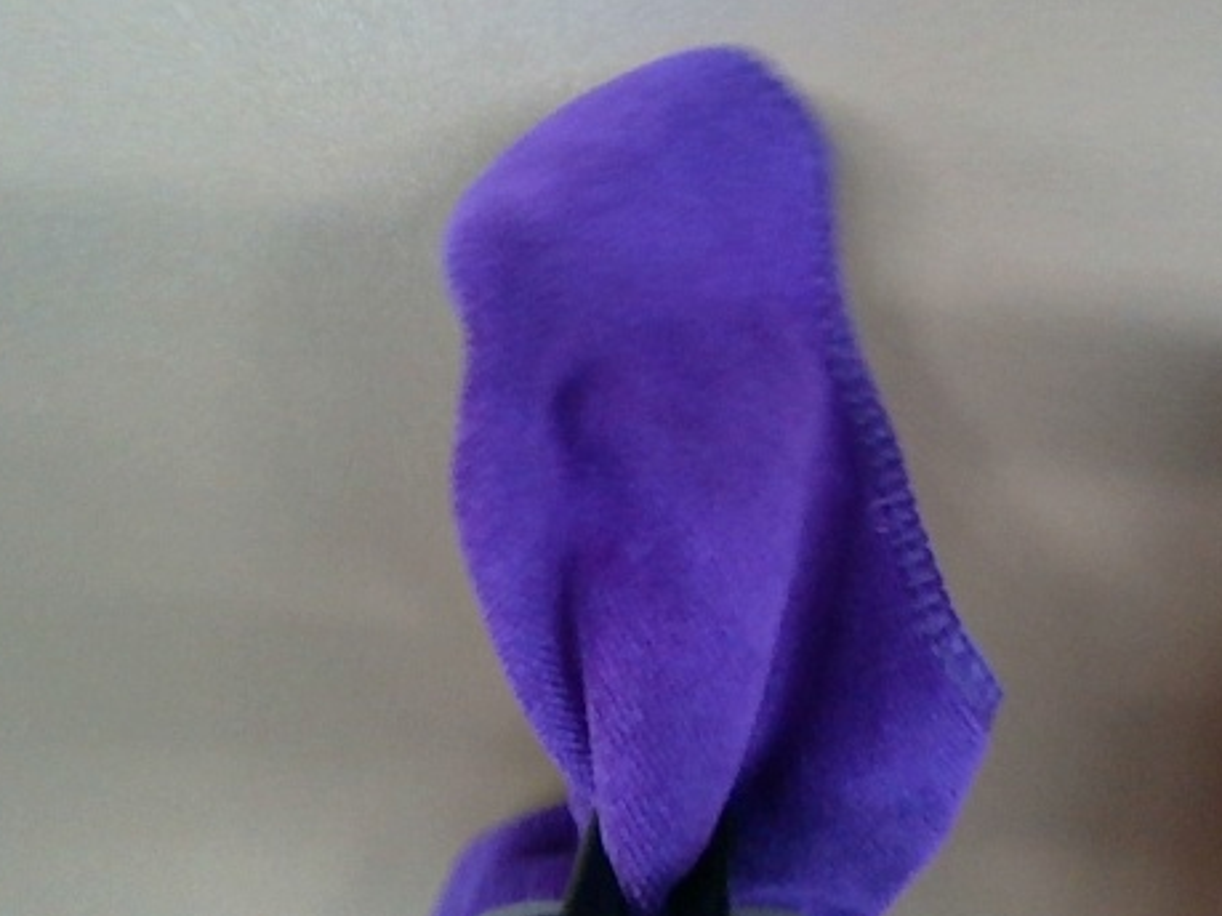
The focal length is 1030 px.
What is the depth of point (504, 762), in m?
0.223
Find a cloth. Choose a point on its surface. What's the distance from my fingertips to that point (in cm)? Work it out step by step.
Where the fingertips would meet: at (665, 866), depth ≈ 16.4 cm
Cloth: at (730, 635), depth ≈ 16.1 cm
Forward = object depth - fingertip depth = 16.1 - 16.4 = -0.3 cm
Right of the fingertips ≈ 1.0 cm
Down from the fingertips ≈ -3.7 cm
Distance = √(forward² + right² + down²) = √((-0.3)² + 1.0² + (-3.7)²) = 3.8 cm
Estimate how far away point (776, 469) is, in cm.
17.4
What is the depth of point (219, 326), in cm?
19.5
